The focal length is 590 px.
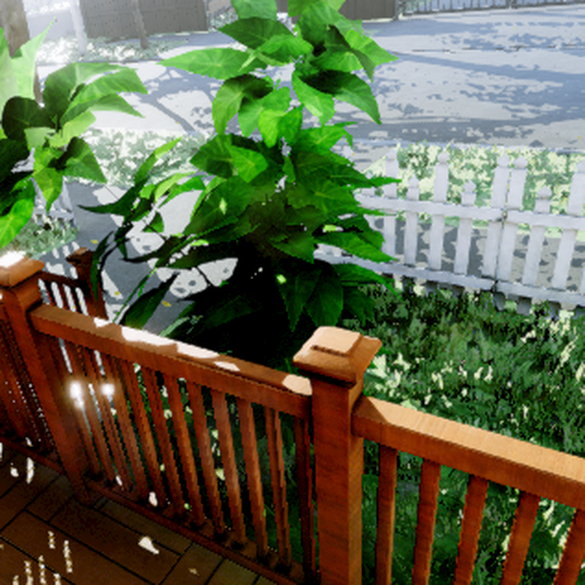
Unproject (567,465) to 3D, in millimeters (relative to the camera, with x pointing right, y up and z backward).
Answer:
(502, -329, -1185)

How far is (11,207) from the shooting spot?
2.81 metres

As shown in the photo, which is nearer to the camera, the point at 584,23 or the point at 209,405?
the point at 209,405

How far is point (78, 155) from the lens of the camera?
3.16 metres

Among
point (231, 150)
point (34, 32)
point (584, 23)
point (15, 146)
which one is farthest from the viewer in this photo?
point (34, 32)

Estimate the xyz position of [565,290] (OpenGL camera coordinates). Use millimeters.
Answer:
(1943, -4, -4701)

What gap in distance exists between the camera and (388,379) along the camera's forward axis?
4.18m

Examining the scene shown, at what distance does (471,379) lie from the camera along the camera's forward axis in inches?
164

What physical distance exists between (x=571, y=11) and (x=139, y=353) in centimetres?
1862

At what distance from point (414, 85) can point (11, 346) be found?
37.9 feet

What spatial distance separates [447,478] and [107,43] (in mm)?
24675

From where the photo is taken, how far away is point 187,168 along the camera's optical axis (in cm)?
885

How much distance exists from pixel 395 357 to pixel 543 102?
7.65 meters

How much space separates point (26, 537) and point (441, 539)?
1.99 metres

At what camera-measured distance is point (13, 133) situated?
2.59m

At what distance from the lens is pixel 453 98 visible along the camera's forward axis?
36.6 ft

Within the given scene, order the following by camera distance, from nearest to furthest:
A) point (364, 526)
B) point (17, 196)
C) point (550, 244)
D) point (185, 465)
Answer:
point (185, 465) < point (17, 196) < point (364, 526) < point (550, 244)

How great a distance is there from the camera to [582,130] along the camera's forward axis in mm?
9073

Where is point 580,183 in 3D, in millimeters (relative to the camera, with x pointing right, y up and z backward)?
(1852, 704, -4306)

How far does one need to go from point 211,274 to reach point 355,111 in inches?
252

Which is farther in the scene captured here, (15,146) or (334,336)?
(15,146)

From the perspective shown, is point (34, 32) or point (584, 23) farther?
point (34, 32)

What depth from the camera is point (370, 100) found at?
354 centimetres
